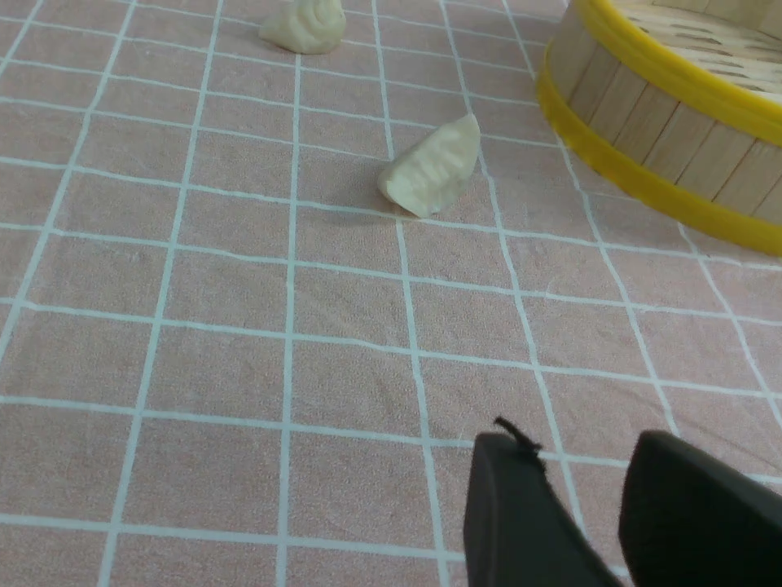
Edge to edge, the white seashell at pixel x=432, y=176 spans 0.032m.
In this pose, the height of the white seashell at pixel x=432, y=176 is 0.016m.
